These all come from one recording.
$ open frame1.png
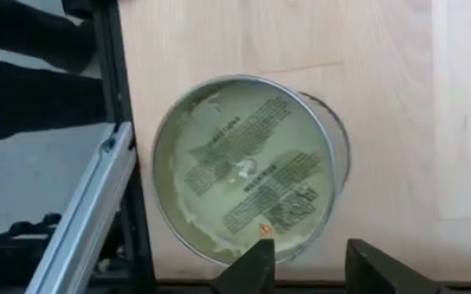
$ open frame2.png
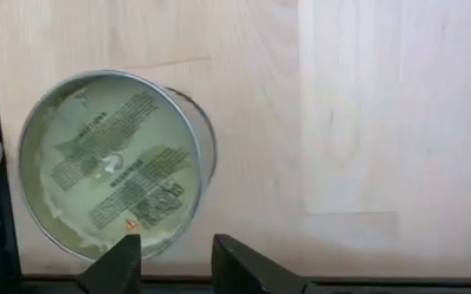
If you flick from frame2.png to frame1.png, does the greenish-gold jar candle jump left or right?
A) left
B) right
B) right
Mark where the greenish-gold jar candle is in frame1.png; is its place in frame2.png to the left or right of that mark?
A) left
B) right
A) left
